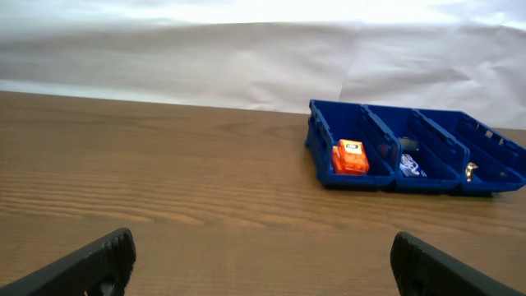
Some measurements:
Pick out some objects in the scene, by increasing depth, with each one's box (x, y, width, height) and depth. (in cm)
- orange box: [332, 140, 38, 34]; 39.4 cm
- blue plastic bin: [367, 105, 101, 86]; 40.7 cm
- blue plastic bin: [419, 109, 107, 83]; 41.0 cm
- blue and white packet: [399, 154, 28, 24]; 41.9 cm
- shiny metal object: [465, 162, 13, 20]; 43.6 cm
- blue plastic bin: [306, 100, 93, 87]; 49.7 cm

